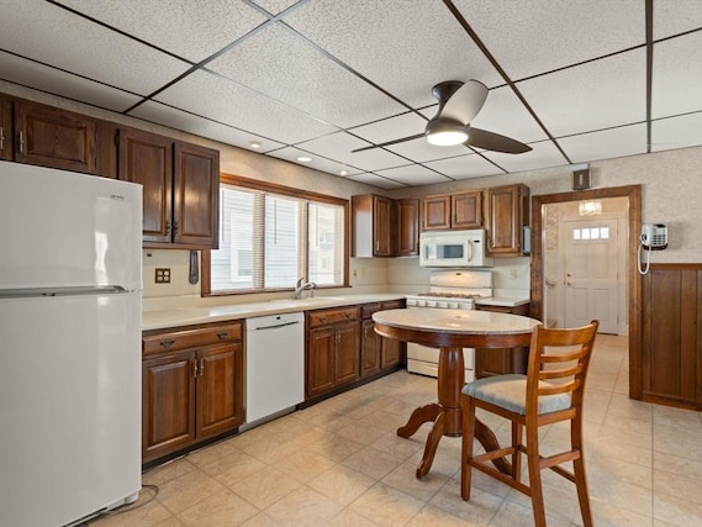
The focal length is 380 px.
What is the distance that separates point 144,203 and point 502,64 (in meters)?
2.36

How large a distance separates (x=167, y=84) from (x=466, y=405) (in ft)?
8.45

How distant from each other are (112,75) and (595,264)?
7568 millimetres

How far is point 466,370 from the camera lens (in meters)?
4.12

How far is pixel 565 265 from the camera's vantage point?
7.20m

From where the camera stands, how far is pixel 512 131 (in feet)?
10.1

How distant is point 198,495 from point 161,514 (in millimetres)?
204

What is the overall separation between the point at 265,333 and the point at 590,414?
288 cm

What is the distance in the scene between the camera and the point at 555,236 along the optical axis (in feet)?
23.9

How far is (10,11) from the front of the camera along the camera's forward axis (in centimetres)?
157

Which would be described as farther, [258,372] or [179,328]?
[258,372]

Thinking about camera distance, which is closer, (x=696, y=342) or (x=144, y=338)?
(x=144, y=338)

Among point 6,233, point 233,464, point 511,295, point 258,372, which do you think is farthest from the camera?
point 511,295

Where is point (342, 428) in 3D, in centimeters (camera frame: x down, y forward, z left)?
(130, 297, 7)

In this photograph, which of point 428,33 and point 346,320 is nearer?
point 428,33

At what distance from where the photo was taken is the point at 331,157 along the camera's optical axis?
3.81m

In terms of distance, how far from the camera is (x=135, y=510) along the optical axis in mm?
1960

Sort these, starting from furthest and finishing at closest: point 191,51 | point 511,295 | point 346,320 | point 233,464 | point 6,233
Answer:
point 511,295
point 346,320
point 233,464
point 191,51
point 6,233

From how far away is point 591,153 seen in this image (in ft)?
12.1

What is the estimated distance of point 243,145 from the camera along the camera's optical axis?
11.2 ft

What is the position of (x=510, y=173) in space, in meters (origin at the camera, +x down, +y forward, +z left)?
(-1.06, 4.49, -1.87)

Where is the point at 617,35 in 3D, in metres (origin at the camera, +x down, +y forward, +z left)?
(-1.07, 1.81, -1.25)

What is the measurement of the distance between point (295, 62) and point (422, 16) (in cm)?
71
